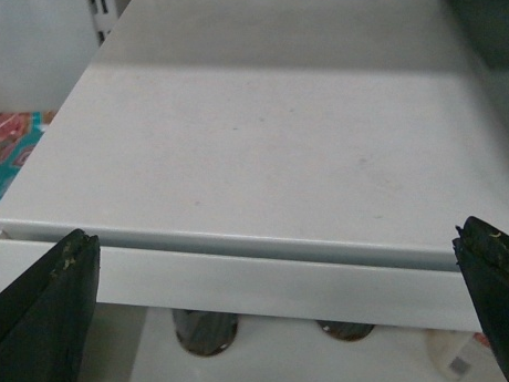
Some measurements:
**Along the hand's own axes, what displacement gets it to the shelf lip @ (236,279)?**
left 0.7 cm; down 8.5 cm; forward 6.4 cm

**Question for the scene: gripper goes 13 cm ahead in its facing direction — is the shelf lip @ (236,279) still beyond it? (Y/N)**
N

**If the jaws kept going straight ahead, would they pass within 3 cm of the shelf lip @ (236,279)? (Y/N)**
N

